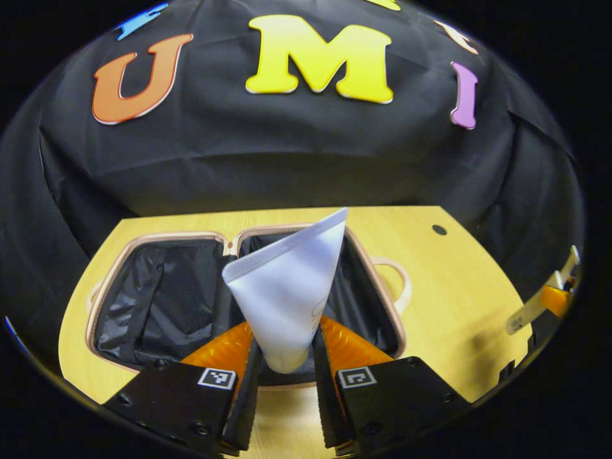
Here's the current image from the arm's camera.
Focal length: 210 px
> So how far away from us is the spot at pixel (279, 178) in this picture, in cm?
44.5 cm.
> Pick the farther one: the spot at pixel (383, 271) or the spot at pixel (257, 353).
The spot at pixel (383, 271).
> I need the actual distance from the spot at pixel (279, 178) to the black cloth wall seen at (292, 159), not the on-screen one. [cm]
6.0 cm.
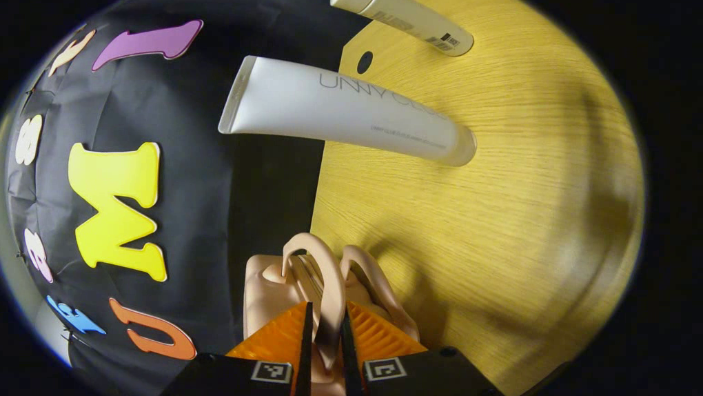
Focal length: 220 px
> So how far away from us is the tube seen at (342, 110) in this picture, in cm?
9.8 cm.
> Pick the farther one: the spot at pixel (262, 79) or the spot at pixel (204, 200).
The spot at pixel (204, 200).
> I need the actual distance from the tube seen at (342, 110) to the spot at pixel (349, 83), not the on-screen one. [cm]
2.0 cm.
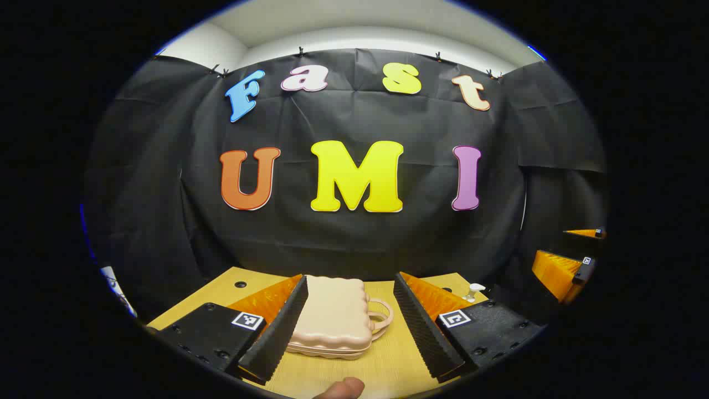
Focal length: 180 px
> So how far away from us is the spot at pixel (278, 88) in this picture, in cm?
57.6 cm.
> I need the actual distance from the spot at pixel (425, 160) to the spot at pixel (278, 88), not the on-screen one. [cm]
72.7 cm.
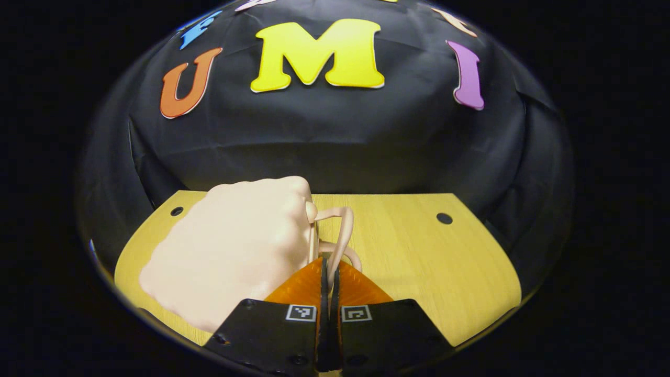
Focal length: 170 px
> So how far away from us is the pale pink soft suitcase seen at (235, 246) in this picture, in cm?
11.3 cm.
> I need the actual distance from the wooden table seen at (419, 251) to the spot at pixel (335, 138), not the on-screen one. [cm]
35.8 cm.
